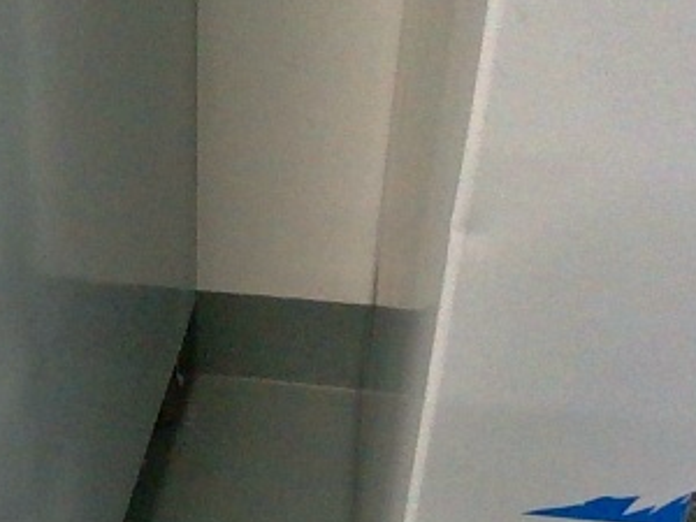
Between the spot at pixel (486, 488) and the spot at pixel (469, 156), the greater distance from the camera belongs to the spot at pixel (486, 488).
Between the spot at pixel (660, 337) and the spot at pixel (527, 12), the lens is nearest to the spot at pixel (527, 12).
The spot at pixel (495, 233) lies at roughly 24.3 cm from the camera.
